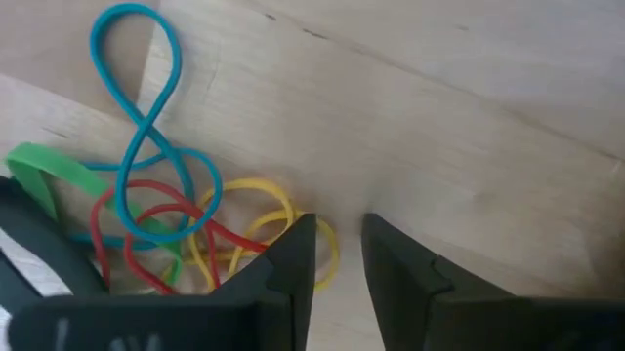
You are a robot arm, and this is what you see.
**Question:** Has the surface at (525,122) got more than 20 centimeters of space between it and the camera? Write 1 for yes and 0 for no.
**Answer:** 0

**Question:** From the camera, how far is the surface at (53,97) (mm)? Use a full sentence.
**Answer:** Relative to the camera, the surface at (53,97) sits at a depth of 94 millimeters.

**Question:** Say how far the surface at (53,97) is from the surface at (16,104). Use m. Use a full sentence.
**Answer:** The direct distance between the surface at (53,97) and the surface at (16,104) works out to 0.012 meters.

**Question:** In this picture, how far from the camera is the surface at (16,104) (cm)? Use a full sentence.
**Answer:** Measured from the camera, the surface at (16,104) is 9.5 centimeters away.

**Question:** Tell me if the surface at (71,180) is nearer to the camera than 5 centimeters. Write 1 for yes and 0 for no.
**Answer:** 0

